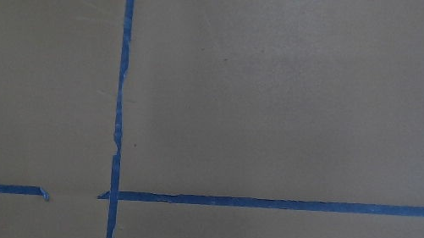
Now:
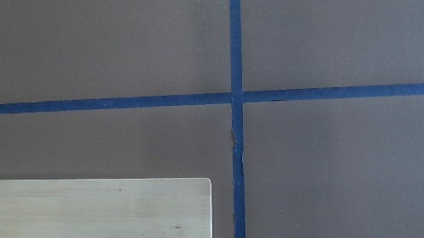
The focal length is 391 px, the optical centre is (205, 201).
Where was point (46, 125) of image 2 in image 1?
[316, 223]
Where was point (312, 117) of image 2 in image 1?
out of view
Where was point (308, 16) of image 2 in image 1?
out of view
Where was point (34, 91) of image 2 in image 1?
[305, 191]
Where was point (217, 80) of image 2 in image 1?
out of view
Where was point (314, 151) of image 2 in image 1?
out of view
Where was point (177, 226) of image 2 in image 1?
out of view
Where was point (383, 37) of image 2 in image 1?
out of view
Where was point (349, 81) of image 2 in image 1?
out of view
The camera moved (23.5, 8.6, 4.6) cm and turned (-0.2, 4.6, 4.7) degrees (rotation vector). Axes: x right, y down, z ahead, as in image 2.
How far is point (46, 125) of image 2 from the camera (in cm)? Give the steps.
Match in image 1: (316, 223)
Lens distortion: small
With the camera's turn undone = (316, 223) rotated by (0.2, -4.6, -4.7) degrees = (284, 214)
Parallax in x = 284 - 46 = 238 px
Pixels from centre = 284 - 205 = 79 px
Depth = (focal length * move right - pixels from centre * move ahead) / parallax = (391 * 23.5 - 79 * 4.6) / 238 = (9188.5 - 363.4) / 238 = 8825.1 / 238 = 37.1 cm
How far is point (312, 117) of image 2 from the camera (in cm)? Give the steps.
Match in image 1: out of view, so can't triangulate
Estimated depth: about 35.5 cm
